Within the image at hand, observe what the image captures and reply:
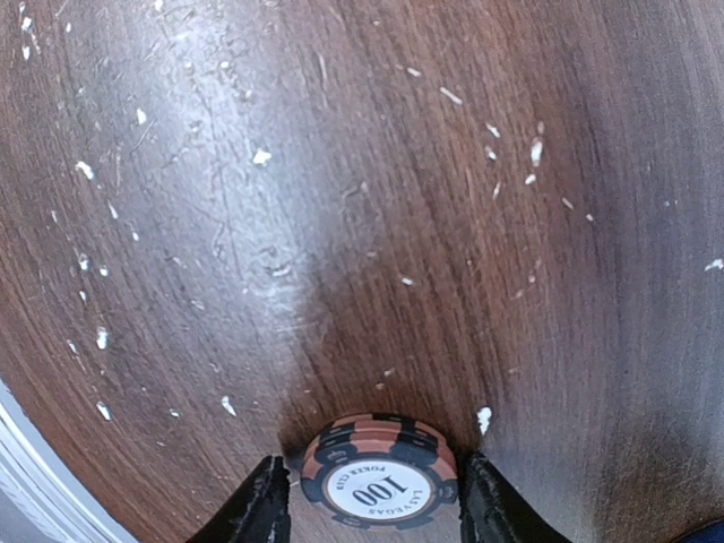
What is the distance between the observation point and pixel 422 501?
84mm

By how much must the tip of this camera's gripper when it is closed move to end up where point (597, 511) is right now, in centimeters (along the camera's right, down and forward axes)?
(7.9, 3.1, 0.7)

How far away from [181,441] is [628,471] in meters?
0.140

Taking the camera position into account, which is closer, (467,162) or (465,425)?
(467,162)

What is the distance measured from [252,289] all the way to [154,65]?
5.1 centimetres

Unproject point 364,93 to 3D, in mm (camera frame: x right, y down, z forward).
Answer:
(0, -30, 61)

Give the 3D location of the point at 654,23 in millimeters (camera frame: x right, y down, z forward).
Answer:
(55, -47, 49)

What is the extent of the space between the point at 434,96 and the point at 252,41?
3.4cm

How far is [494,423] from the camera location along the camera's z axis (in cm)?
8.5

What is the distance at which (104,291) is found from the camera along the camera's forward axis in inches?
3.23

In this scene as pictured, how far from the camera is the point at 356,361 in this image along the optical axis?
81mm

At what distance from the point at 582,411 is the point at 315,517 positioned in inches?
3.48

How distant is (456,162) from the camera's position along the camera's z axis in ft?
0.211

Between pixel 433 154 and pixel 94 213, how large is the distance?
7.7 cm

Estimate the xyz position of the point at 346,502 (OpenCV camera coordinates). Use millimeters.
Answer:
(-5, 60, 86)

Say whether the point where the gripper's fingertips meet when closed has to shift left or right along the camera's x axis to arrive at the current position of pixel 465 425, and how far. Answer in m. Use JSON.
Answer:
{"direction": "right", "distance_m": 0.022}

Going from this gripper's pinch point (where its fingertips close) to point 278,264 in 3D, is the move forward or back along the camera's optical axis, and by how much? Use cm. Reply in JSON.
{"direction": "back", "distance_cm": 1.7}

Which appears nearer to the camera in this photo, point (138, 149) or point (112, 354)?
point (138, 149)

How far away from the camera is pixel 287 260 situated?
0.074 metres

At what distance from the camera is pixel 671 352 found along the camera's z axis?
7.4cm

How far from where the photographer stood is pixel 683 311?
70mm

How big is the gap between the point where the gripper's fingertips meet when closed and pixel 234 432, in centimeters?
3.9

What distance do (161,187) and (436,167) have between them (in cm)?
5.5

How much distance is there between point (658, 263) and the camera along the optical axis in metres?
0.066
